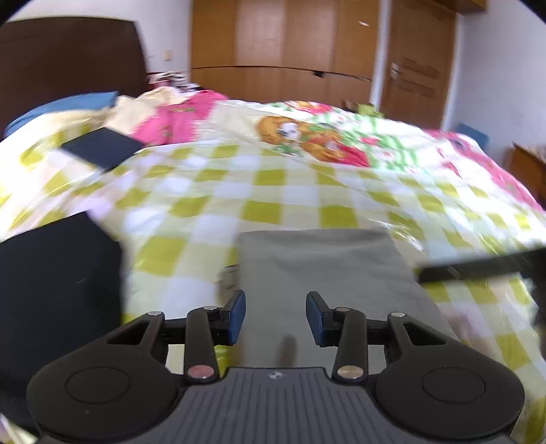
**please estimate depth for pixel (x=253, y=82)
[centimetres]**
195.8

**Determine whether the checked bedspread near (x=273, y=191) or the pink cartoon quilt near (x=307, y=133) is closer to the camera.**
checked bedspread

**18 centimetres: is the grey pants near (x=317, y=273) farther than that from the camera?**
yep

**Check whether the distance from the camera to pixel (x=446, y=256) is below 10 centimetres.**
nope

**Find the distance between pixel (x=341, y=312) and the camera. [centimetres]**
10.3

**Compute the depth of pixel (x=425, y=92) in camera coordinates. [centimetres]**
224.0

